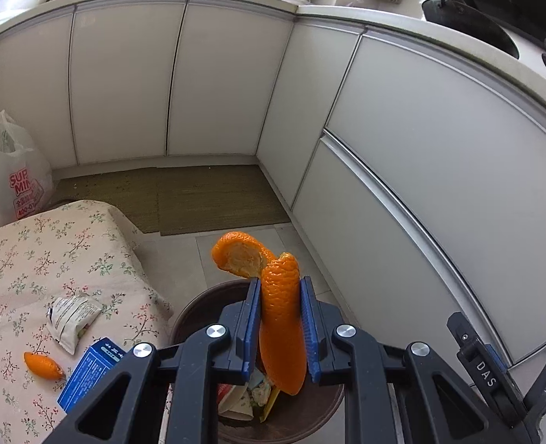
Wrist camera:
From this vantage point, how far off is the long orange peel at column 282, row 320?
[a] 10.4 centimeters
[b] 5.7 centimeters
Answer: [a] 10.4 centimeters
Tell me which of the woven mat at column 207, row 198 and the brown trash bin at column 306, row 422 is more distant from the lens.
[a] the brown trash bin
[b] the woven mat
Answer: [b] the woven mat
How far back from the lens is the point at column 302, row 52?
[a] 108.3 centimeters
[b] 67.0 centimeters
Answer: [b] 67.0 centimeters
